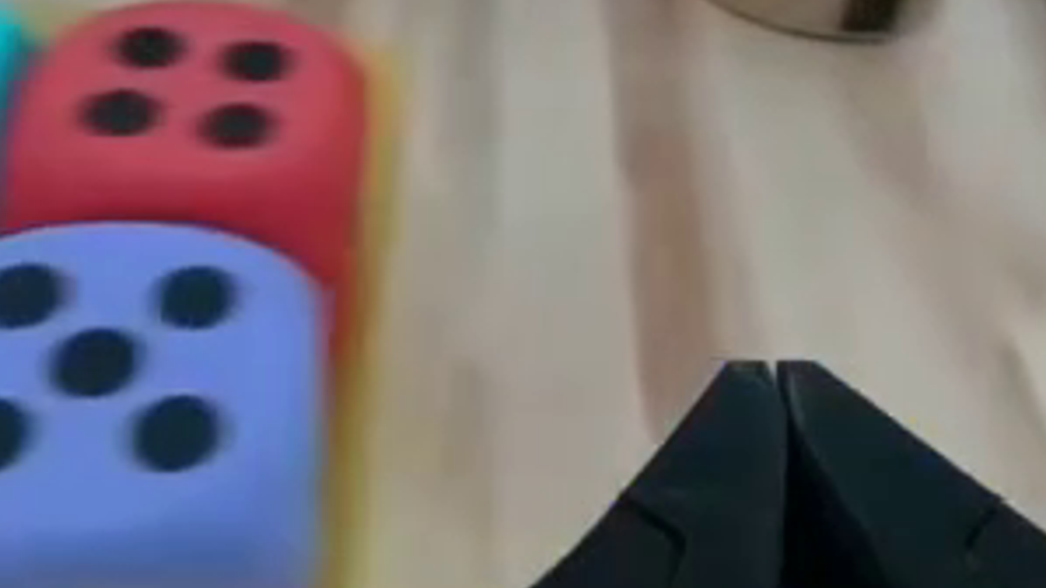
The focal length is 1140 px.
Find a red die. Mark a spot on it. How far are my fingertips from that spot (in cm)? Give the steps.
Where the fingertips would meet: pixel (778, 405), depth ≈ 10.9 cm
Red die: pixel (194, 103), depth ≈ 27.1 cm
Ahead = object depth − fingertip depth = 27.1 − 10.9 = 16.2 cm
Right of the fingertips ≈ -12.4 cm
Down from the fingertips ≈ -4.4 cm
Distance = √(ahead² + right² + down²) = √(16.2² + (-12.4)² + (-4.4)²) = 20.9 cm
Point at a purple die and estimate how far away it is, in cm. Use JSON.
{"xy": [85, 439], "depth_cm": 20.5}
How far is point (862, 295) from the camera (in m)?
0.39
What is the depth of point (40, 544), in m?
0.19
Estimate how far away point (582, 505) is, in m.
0.31
